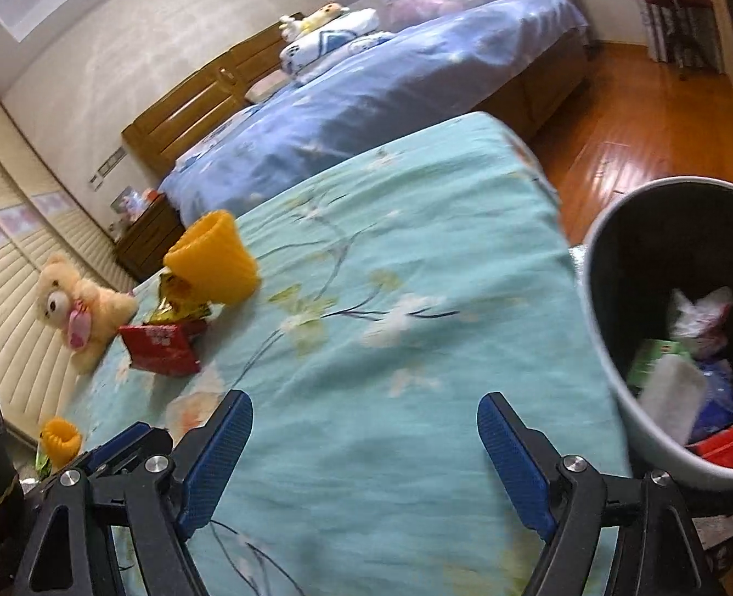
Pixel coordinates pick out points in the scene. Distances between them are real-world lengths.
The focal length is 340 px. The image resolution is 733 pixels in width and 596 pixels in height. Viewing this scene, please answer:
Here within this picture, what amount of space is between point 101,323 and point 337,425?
54.7cm

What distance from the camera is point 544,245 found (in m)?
0.165

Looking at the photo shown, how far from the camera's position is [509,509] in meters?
0.096

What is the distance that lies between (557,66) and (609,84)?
0.493 metres

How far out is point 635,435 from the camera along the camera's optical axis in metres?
0.099

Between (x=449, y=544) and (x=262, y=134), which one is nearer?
(x=449, y=544)

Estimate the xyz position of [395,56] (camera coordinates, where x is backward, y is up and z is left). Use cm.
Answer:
(-63.6, 55.6, -6.8)

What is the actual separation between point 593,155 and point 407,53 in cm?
69.5

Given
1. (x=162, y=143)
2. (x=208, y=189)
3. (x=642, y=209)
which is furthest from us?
(x=162, y=143)

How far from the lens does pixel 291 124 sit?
0.571 metres

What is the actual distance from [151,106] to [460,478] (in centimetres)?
262.2

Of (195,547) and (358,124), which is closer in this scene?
(195,547)

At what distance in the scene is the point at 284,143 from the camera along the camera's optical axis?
554 millimetres

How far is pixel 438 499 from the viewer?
0.113 metres

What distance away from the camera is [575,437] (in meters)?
0.101

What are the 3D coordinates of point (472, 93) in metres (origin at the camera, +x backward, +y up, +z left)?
(-0.711, 0.514, -0.266)

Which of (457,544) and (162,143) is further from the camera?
(162,143)

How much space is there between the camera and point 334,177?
0.368m

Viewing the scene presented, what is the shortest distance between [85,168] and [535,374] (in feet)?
8.711

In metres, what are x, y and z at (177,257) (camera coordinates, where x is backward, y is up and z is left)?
(-0.247, 0.033, 0.155)

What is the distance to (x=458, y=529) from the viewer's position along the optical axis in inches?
3.94

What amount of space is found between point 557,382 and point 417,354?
2.67 inches

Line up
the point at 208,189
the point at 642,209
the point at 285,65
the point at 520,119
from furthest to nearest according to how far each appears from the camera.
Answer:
1. the point at 285,65
2. the point at 520,119
3. the point at 208,189
4. the point at 642,209
